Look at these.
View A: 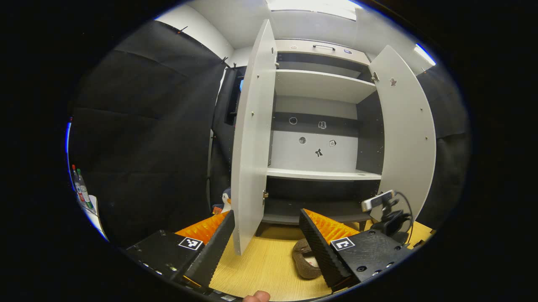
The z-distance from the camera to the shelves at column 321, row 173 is forty-five centimetres.
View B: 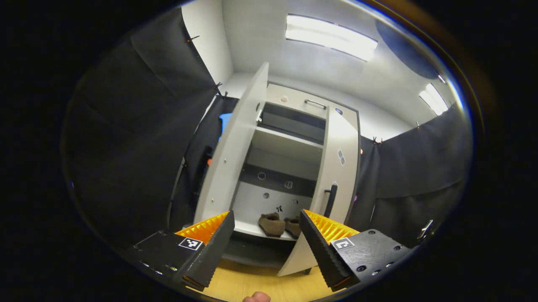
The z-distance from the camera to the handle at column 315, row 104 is sixty centimetres.
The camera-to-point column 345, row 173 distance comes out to forty-five centimetres.
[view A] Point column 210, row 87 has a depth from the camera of ninety-seven centimetres.
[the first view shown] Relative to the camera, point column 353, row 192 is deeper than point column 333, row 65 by thirteen centimetres.
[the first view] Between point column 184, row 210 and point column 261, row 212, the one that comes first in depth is point column 261, row 212.
